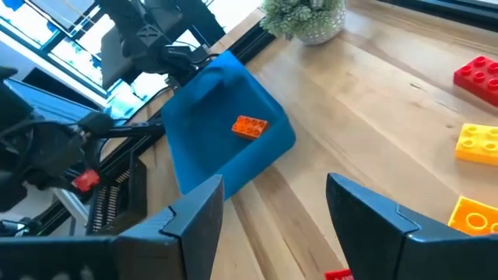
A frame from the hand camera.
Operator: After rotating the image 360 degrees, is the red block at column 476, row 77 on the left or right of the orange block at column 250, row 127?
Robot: right
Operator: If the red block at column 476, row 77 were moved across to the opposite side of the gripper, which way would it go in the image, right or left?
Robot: left
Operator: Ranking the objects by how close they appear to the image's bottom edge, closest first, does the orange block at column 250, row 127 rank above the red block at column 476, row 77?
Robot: yes
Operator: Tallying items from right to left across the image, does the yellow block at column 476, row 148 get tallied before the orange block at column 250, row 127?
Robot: yes
